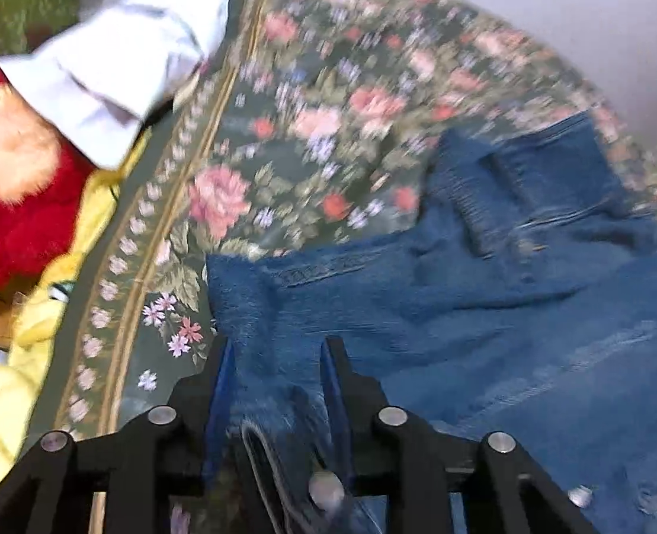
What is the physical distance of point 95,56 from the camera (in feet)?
0.991

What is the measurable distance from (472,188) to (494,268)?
6.4 centimetres

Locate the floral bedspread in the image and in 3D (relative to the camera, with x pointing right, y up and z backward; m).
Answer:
(335,82), at (0.013, 0.204, -0.367)

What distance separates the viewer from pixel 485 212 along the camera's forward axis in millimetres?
261

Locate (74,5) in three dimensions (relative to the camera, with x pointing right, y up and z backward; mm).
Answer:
(-956, 1042, -887)

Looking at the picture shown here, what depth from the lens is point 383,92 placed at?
380 mm

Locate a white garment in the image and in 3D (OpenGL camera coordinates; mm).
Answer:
(134, 51), at (-218, 253, -325)

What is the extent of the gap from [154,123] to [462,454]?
0.384m

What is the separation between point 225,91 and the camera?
32.5 cm

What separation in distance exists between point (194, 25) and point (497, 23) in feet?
1.743

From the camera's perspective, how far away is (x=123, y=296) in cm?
19.1

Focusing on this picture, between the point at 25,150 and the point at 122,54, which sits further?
the point at 122,54

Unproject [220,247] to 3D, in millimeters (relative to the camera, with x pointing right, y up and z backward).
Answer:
(-73, 13, -239)

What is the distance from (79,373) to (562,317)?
1.130ft

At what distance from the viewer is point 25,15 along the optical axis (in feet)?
2.112

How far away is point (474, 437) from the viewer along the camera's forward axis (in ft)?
0.670

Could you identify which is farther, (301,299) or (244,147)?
(244,147)

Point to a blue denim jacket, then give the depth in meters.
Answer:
(513, 301), 0.250 meters

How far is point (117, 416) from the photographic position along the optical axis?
0.506ft

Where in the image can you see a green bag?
(5, 10)

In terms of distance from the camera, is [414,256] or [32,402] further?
[414,256]
